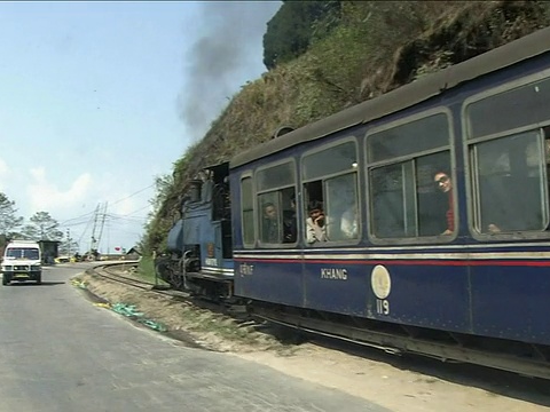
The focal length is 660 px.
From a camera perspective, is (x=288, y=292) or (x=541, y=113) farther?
(x=288, y=292)

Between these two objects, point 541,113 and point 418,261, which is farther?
point 418,261

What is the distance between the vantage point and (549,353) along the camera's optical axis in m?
5.50

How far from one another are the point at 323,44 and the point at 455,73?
13580 millimetres

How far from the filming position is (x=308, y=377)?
7833 mm

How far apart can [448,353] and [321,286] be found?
2178 millimetres

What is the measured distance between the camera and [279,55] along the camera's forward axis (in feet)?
156

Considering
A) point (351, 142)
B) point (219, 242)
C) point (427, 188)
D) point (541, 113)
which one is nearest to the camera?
point (541, 113)

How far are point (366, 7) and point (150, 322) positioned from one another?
10.2m

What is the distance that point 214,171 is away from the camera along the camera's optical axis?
14.0 meters

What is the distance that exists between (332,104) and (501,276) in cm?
1328

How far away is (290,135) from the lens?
938 cm

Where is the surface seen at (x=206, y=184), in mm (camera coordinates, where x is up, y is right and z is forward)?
(454, -1460, 14221)

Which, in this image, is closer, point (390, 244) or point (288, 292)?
point (390, 244)

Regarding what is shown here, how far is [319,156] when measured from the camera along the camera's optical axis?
8599mm

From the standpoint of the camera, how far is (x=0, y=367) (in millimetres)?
6230

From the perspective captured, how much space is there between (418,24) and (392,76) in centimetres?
170

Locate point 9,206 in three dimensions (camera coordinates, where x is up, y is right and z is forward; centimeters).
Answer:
(0, -151, 380)

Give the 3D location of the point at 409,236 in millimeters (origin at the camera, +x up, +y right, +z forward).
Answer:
(-314, 1394, 6824)

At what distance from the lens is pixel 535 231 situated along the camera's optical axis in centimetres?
524

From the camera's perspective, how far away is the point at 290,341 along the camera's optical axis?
10388mm

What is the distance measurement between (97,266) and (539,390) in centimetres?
2321

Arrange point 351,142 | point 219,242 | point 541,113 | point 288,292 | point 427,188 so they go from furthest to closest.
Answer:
1. point 219,242
2. point 288,292
3. point 351,142
4. point 427,188
5. point 541,113
